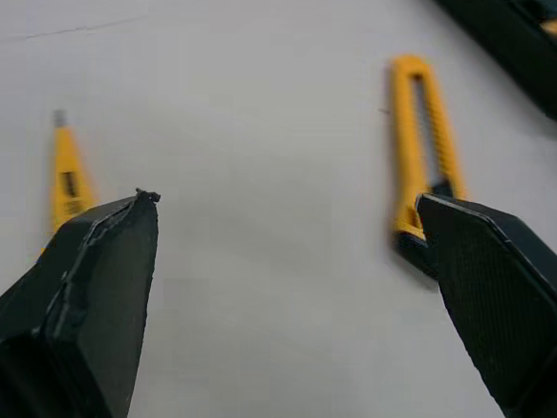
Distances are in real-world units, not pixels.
1. What distance is there between the spot at column 524, row 74 and the spot at column 502, row 239?
22.6 cm
2. Estimate how far from the lens the spot at column 524, row 74 is.
23.8 cm
3. How much further from the camera does the spot at column 451, row 170 appear to be than the spot at column 96, row 211?
10.6 cm
4. How far back from the lens is the spot at column 502, row 239?
6.7 cm
5. What depth does the camera see the spot at column 81, row 403 at?
6.0 cm
6. So how far is the spot at column 451, row 170 from the spot at column 112, row 402?
17.2 cm
7. how far past the spot at column 112, row 402 is the spot at column 86, row 184, depth-wise
9.3 cm
